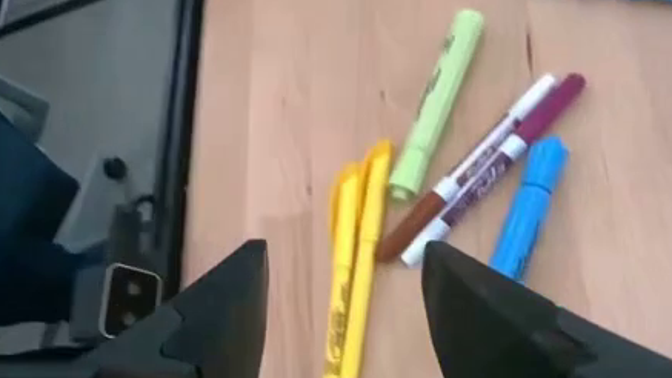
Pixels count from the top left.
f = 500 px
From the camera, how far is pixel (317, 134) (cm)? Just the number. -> 32.9
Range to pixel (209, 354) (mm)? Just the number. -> 60
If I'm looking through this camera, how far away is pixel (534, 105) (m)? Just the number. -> 0.277
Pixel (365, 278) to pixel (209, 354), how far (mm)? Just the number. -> 220
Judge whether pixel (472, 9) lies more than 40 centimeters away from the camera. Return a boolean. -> false
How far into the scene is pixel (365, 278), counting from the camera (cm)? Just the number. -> 27.6
